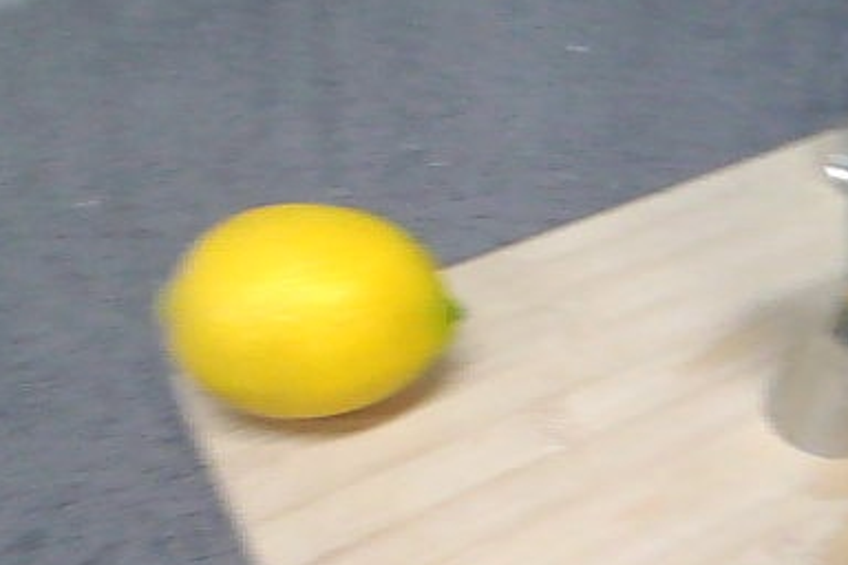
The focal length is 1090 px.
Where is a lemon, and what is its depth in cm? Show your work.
Location: (303, 307)
Opposite edges: (184, 369), (423, 250)
Span in pixels = sqrt((423 - 184)^2 + (369 - 250)^2) = 267 px
Actual span ≈ 8.0 cm
Depth = focal length * actual span / span in pixels = 1090 * 8.0 / 267 = 32.7 cm
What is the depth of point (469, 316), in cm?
38.5
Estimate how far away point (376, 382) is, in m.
0.326
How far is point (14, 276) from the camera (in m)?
0.433
